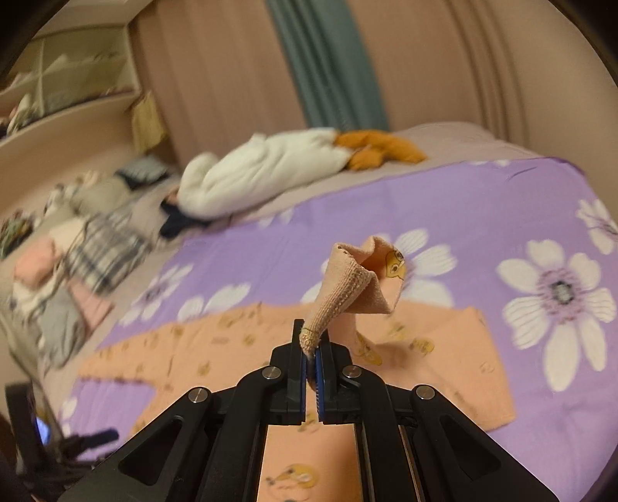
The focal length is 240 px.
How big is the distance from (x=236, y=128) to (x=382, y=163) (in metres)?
1.05

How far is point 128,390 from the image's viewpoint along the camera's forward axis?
0.930 feet

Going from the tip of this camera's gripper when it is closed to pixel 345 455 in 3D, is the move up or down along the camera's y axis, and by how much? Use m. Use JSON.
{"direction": "down", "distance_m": 0.130}

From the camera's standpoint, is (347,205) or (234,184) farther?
(234,184)

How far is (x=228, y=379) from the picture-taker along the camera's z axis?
0.27 meters

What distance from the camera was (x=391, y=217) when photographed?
47.0 centimetres

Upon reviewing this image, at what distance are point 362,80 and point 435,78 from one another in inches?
15.68

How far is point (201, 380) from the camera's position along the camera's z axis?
0.28 m

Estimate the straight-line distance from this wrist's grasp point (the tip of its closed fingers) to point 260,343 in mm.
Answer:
207

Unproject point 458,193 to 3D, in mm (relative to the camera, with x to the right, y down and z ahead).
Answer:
(314, -153, 413)

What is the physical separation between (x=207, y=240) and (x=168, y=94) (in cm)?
135.7

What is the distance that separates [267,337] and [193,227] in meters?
0.62

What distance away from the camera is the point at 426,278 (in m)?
0.31

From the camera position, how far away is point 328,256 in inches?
17.43

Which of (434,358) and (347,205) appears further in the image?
(347,205)

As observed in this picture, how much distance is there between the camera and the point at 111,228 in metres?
0.80

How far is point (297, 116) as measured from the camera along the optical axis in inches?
45.00

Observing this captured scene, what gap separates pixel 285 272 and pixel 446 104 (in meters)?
1.23

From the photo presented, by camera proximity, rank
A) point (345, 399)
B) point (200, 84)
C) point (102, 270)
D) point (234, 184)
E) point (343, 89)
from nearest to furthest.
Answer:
1. point (345, 399)
2. point (234, 184)
3. point (102, 270)
4. point (343, 89)
5. point (200, 84)

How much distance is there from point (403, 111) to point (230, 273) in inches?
45.60

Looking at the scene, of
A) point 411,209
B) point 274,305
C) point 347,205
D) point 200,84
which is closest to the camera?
point 274,305

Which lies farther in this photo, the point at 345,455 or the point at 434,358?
the point at 434,358

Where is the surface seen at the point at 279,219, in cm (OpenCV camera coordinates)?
(-7.7, -12.4, 62.7)

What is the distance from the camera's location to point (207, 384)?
0.884 feet

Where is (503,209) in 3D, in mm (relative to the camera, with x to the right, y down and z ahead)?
(389, -112, 347)

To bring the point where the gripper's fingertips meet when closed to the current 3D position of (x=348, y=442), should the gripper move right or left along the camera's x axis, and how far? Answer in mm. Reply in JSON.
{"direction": "right", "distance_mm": 35}

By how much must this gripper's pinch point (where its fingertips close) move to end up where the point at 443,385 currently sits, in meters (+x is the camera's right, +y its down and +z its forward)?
(0.124, 0.075, 0.046)
